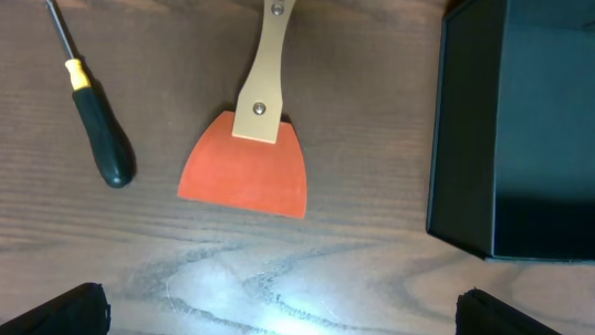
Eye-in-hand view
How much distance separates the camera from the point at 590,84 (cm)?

31.6 centimeters.

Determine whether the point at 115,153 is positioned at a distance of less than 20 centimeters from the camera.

Nope.

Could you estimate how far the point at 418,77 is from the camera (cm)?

30.0 centimeters.

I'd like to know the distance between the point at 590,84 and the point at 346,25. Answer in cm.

21.6 centimeters.

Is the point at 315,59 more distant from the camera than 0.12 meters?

Yep.

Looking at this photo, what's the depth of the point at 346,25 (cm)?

29.2 centimeters.

